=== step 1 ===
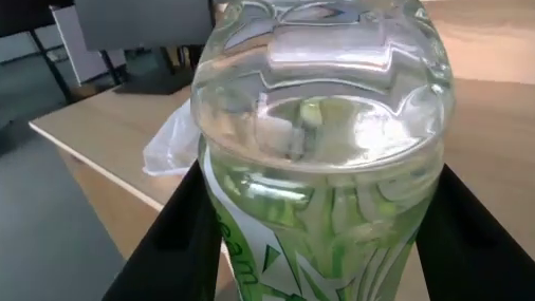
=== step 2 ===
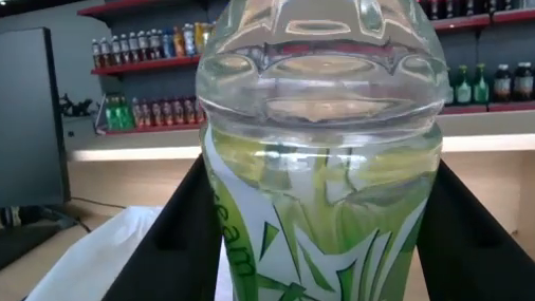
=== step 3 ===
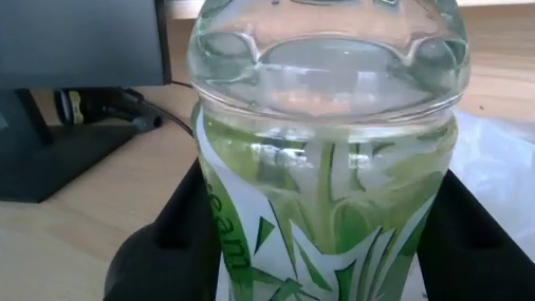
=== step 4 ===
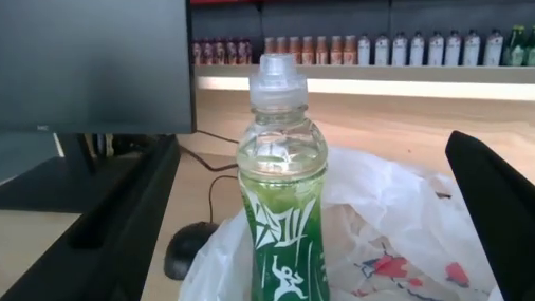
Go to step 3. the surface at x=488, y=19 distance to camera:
33.7 centimetres
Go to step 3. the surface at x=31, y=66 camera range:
38.9 centimetres
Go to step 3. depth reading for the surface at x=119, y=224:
33.0 centimetres
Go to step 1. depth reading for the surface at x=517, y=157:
39.0 centimetres
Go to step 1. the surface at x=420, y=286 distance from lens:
28.7 centimetres
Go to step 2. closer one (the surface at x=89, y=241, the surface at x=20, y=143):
the surface at x=89, y=241
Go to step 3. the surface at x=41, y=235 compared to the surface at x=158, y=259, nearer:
the surface at x=158, y=259
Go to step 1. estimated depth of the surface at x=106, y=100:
100.9 centimetres
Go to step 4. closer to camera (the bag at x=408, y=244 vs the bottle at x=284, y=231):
the bottle
